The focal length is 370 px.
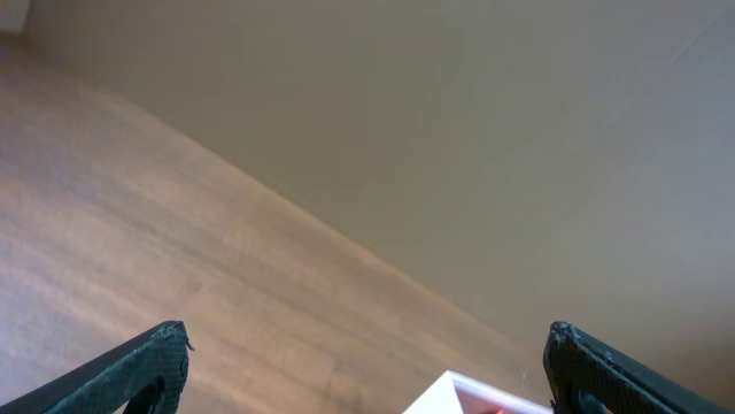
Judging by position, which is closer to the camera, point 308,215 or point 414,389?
point 414,389

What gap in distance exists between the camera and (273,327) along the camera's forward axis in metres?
0.392

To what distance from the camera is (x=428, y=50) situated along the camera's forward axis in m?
0.539

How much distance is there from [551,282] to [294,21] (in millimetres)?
609

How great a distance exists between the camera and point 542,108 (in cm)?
55.6

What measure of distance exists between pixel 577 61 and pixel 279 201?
19.60 inches

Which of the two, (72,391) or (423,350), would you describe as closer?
(72,391)

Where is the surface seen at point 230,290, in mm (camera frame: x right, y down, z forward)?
(-148, 88, 397)

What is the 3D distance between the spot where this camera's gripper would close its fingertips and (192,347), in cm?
28.1

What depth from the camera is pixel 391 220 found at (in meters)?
0.645

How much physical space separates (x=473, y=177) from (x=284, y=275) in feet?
1.102

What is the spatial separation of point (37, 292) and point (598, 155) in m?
0.693

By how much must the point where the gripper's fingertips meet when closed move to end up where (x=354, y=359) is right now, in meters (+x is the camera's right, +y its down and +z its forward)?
(-0.016, 0.139, 0.330)

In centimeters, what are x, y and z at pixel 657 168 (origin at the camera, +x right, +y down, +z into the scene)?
(45.1, -6.2, 57.6)

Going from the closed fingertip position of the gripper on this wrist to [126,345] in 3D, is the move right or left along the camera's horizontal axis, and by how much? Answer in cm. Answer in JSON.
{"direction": "left", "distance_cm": 5.0}

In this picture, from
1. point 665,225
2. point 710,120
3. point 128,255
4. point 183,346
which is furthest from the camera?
point 665,225

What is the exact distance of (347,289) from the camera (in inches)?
20.96

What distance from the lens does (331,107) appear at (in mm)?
581

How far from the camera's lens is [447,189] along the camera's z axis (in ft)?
2.021

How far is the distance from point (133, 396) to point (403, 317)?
0.511 m

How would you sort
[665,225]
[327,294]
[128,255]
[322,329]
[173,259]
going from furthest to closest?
[665,225] > [327,294] > [322,329] > [173,259] > [128,255]

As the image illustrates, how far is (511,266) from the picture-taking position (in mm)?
660

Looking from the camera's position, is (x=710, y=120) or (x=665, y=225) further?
(x=665, y=225)

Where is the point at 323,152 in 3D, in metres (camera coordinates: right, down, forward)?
(-0.074, -0.090, 0.609)

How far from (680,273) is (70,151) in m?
0.929

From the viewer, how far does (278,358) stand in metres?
0.362

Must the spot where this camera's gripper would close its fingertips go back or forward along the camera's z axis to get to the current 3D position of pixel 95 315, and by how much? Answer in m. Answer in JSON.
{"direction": "forward", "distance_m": 0.196}
